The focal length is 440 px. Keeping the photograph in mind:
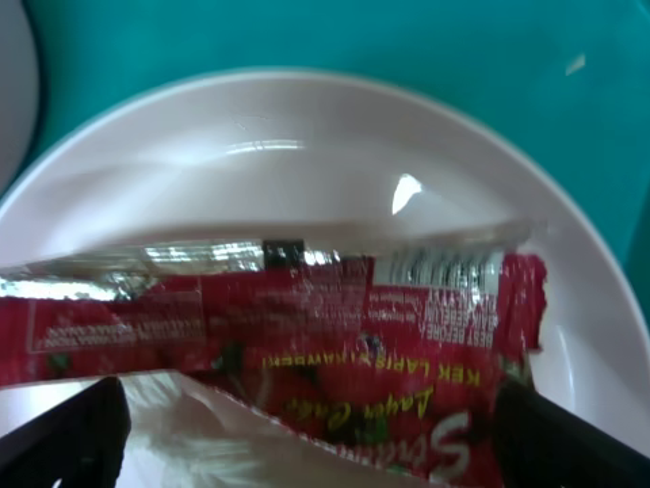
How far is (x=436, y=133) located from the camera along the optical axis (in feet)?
0.340

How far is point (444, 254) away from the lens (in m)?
0.108

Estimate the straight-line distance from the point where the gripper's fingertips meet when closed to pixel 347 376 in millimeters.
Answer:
14

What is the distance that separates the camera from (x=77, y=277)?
3.79 inches

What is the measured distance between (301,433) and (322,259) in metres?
0.042

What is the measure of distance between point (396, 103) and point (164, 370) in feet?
0.267

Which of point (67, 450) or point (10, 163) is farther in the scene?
point (10, 163)

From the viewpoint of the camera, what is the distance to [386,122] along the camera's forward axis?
10.5 centimetres

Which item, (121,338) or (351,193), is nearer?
(121,338)

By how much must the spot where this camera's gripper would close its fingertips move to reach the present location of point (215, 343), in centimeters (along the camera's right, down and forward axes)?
(-2.2, -1.1, 0.9)

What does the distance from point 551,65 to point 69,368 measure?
140 millimetres

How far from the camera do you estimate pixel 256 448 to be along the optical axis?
11.8 cm

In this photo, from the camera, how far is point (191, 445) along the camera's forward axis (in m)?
0.121

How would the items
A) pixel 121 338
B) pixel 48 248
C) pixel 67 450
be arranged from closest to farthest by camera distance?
pixel 67 450 → pixel 121 338 → pixel 48 248

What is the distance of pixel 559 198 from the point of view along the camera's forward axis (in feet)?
0.330

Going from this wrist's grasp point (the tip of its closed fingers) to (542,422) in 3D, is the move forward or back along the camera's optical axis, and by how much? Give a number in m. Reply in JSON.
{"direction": "back", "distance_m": 0.018}

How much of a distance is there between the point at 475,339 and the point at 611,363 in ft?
0.114

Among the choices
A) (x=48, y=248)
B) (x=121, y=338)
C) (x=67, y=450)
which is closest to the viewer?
(x=67, y=450)

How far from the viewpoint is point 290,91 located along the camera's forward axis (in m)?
0.103

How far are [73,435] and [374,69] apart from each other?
0.110 m

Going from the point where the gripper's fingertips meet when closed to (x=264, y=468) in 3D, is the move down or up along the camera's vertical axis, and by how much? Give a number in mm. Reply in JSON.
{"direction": "down", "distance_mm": 27}

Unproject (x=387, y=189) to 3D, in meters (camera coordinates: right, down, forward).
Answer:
(0.017, -0.015, 0.119)

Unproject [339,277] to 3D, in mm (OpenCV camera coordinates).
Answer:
(3, 8, 106)

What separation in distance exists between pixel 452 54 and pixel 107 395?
118 mm

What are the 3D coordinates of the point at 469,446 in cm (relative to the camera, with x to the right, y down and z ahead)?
(3.3, 4.6, 10.1)

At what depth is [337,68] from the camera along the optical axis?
12.2 cm
